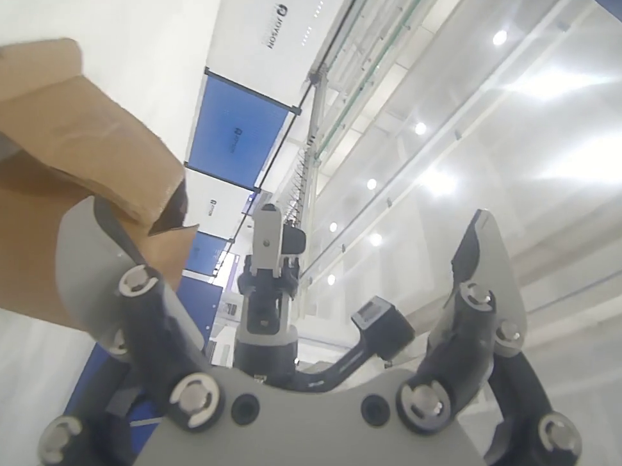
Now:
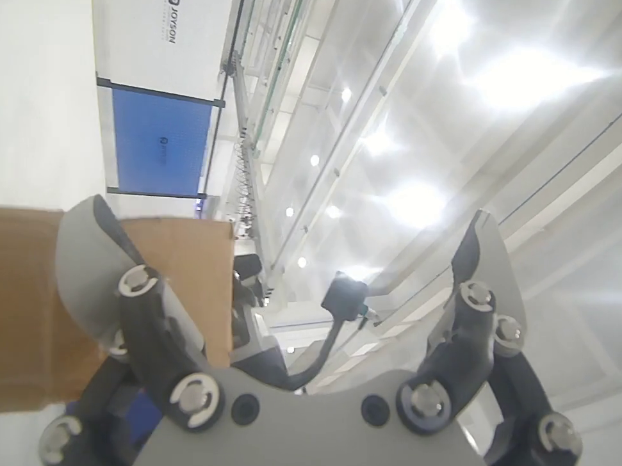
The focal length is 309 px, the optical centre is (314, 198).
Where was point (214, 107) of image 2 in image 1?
[290, 113]
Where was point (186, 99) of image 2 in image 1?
[267, 99]
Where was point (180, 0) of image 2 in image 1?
[287, 12]
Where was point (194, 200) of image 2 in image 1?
[248, 191]
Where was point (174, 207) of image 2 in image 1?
[231, 193]
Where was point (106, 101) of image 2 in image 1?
[200, 85]
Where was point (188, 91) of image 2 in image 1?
[271, 92]
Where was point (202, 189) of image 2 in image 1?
[258, 183]
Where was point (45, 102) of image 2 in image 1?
[159, 105]
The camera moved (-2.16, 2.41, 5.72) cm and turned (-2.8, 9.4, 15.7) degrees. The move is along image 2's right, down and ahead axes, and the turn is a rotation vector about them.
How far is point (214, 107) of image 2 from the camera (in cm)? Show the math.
Match in image 1: (290, 113)
Lens distortion: small
With the camera's turn undone = (290, 113) rotated by (2.8, -9.4, -15.7) degrees = (212, 111)
Shift in y = 111 - 107 = 4 px, too small to triangulate
Depth by eye ~ 339.9 cm
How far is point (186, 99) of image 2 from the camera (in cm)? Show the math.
Match in image 1: (267, 99)
Lens distortion: small
With the camera's turn undone = (267, 99) rotated by (2.8, -9.4, -15.7) degrees = (183, 102)
Shift in x = 183 - 186 = -3 px, too small to triangulate
Depth by eye ~ 317.4 cm
